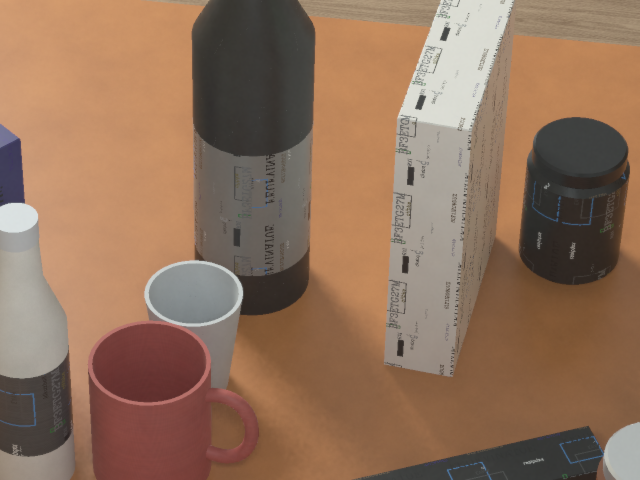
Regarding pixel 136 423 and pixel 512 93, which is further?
pixel 512 93

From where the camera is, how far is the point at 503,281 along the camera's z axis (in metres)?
1.98

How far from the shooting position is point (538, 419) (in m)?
1.86

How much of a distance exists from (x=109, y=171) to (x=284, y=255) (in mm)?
221

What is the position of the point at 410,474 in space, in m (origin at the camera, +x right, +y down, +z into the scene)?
(0.062, 0.161, 1.765)

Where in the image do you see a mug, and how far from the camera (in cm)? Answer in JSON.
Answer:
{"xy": [162, 426], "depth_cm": 174.0}

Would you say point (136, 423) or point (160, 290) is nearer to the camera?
point (136, 423)

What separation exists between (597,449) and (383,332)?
0.22m

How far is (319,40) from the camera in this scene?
220.6 cm

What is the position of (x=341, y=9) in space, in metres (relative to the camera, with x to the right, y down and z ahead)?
(0.029, -0.309, 3.432)

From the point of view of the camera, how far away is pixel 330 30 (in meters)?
2.22

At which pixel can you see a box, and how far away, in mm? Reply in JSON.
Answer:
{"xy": [447, 182], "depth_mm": 1775}

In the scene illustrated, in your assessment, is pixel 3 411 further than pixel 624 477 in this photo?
Yes

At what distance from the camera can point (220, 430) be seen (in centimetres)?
184.7

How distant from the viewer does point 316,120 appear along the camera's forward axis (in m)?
2.12

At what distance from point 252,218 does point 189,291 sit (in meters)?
0.07

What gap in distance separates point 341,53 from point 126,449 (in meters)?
0.55

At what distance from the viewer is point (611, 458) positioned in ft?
5.36

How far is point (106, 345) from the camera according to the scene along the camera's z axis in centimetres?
177.9
